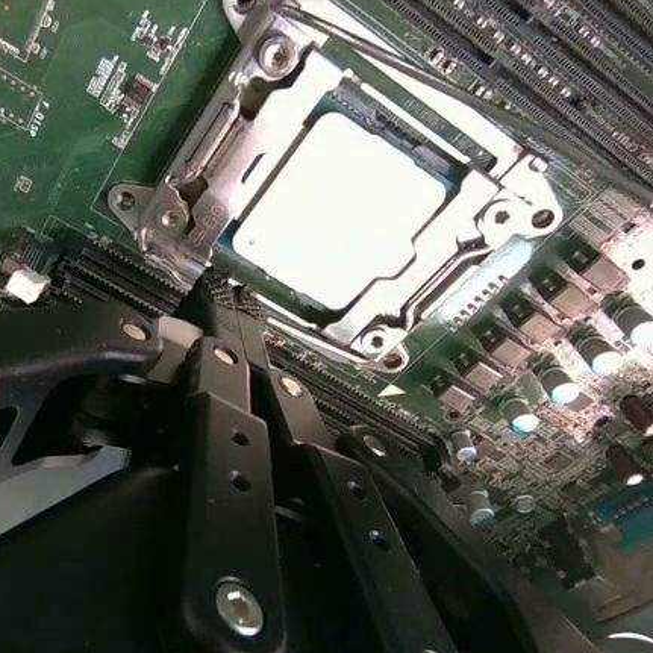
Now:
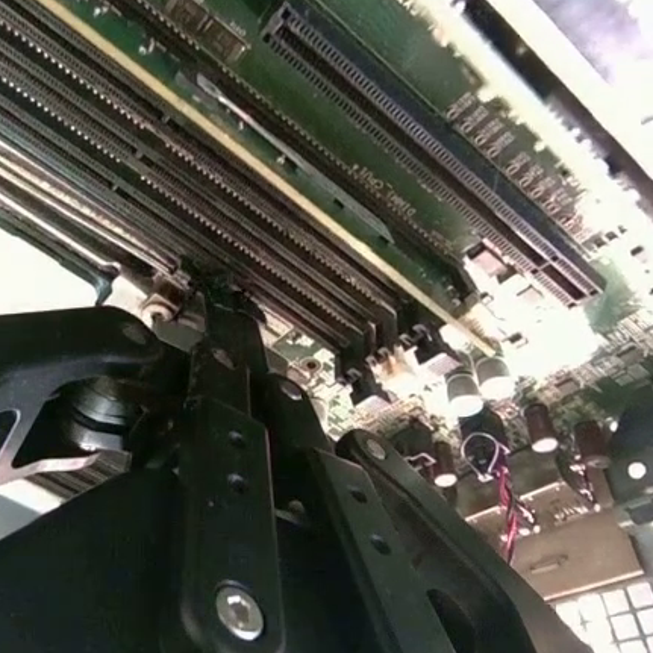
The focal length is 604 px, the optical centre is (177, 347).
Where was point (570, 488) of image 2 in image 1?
out of view
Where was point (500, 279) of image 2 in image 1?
out of view
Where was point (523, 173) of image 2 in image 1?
out of view
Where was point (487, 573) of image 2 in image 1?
on the gripper
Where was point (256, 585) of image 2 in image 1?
on the gripper
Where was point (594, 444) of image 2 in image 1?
out of view
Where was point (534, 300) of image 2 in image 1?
out of view
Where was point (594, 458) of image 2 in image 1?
out of view
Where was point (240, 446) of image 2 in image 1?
on the gripper
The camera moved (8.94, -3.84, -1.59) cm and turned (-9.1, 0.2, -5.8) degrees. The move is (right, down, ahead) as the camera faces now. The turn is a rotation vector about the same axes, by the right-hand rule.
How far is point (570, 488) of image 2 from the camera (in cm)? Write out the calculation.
In image 1: out of view, so can't triangulate
Estimated depth: about 16.2 cm
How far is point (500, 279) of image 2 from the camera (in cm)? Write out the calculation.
In image 1: out of view, so can't triangulate
Estimated depth: about 13.8 cm
